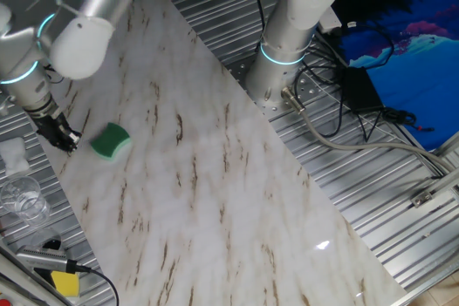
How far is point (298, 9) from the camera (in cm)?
90.5
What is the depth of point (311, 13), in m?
0.925
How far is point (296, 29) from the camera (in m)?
0.970
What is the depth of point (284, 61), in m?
1.072
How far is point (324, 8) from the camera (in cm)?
92.4
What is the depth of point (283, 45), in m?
1.025
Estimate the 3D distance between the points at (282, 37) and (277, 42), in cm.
2.5
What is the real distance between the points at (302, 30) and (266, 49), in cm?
12.0
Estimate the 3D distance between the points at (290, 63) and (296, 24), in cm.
13.9
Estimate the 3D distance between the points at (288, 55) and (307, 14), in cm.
14.1
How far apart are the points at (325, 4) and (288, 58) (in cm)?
17.9
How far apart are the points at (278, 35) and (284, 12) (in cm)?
7.1
